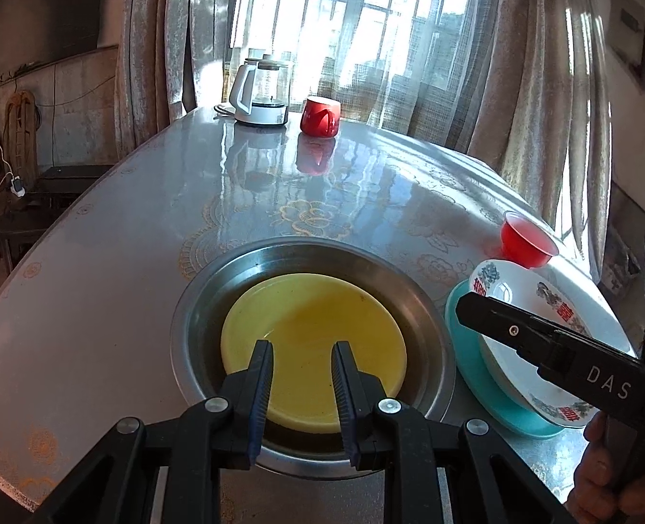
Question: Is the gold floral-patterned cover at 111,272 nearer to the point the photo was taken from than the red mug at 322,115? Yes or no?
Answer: yes

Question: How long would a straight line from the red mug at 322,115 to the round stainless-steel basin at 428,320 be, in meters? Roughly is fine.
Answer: approximately 0.54 m

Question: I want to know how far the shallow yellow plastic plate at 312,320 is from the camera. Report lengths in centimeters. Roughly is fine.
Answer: approximately 21 cm

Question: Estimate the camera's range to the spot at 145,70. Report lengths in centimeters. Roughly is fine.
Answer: approximately 82 cm

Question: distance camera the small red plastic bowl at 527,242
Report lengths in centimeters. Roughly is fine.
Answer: approximately 35 cm

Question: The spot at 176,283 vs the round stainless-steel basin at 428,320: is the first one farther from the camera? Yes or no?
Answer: yes

